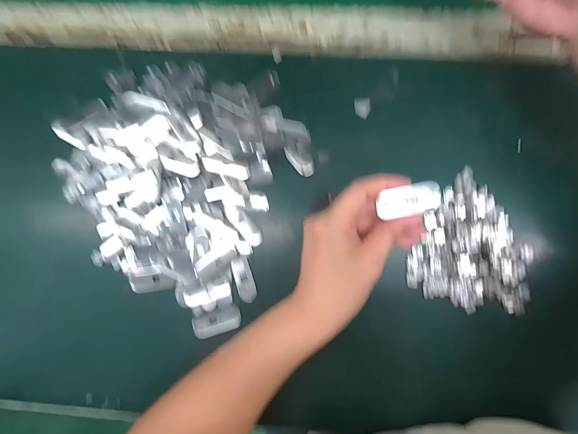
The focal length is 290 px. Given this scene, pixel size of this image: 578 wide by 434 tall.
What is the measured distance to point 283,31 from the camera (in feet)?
1.048

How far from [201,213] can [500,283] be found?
31.0cm

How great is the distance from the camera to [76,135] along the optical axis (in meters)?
0.321

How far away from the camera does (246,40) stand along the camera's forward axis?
325 millimetres

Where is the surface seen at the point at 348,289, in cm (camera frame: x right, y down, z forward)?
(4.5, 5.4, 21.4)

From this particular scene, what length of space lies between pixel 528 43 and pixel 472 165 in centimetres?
13.8

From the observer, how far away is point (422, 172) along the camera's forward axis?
0.973 ft

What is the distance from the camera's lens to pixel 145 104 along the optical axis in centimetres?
31.4

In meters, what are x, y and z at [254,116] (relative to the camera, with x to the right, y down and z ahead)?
(-0.037, -0.109, 0.311)

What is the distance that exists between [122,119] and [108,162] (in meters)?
0.049

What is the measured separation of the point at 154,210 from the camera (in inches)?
11.98

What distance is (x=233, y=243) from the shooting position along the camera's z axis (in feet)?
0.980

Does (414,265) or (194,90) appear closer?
(414,265)

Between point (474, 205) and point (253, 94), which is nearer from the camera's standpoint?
point (474, 205)

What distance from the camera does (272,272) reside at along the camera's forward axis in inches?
11.90

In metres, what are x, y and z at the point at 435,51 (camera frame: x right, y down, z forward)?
(0.160, -0.180, 0.307)

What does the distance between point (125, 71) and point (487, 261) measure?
437mm

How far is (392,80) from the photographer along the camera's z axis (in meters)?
0.306

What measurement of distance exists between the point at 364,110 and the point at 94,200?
30.7 cm

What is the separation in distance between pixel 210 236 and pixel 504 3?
32.8 centimetres
